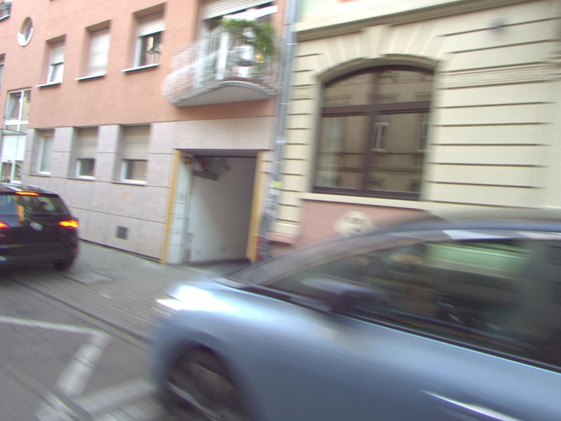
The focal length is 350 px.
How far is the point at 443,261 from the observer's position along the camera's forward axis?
4.95ft

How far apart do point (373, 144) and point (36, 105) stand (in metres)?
10.9

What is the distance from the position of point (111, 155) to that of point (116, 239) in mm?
2082

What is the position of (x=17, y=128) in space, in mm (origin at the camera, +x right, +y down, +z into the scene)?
(-8890, -2654, 11796)

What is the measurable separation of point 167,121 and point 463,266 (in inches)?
296

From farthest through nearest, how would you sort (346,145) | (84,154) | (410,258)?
(84,154), (346,145), (410,258)

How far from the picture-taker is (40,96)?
10990 mm

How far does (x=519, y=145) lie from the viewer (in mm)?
4513

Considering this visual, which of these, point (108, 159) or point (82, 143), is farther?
point (82, 143)

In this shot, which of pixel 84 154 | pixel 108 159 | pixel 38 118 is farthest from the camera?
pixel 38 118

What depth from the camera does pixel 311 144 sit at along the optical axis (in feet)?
20.3

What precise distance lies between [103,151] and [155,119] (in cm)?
206

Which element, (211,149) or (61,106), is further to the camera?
(61,106)

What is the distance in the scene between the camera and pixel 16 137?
11.8 m

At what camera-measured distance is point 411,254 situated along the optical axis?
1.53 metres

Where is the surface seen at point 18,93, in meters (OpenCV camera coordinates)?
(-9.25, -3.97, 12.34)

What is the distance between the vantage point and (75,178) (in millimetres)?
9608

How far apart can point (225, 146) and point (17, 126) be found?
9288mm

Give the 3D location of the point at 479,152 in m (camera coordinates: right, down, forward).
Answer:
(2.68, -0.75, 4.72)

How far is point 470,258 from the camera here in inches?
56.3

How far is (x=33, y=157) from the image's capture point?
1116cm

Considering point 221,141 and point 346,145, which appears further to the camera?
point 346,145

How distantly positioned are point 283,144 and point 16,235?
14.5 ft
